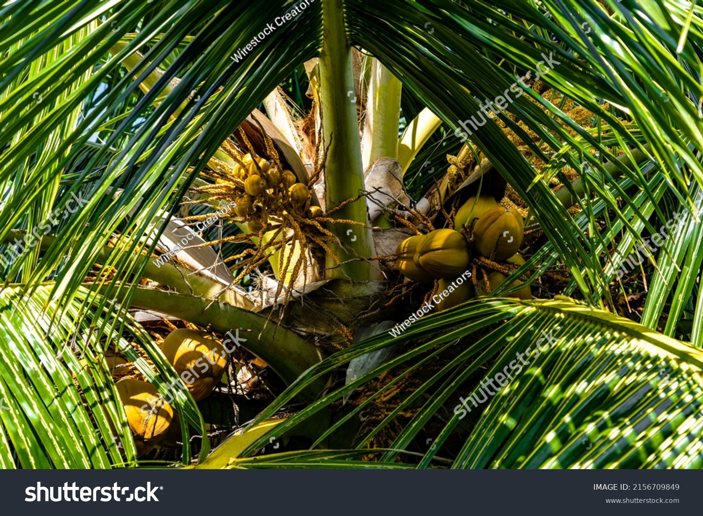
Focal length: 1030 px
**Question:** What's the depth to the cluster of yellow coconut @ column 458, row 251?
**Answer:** It's roughly 3.05m from the lens.

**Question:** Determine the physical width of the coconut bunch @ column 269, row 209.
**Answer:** Roughly 0.45m.

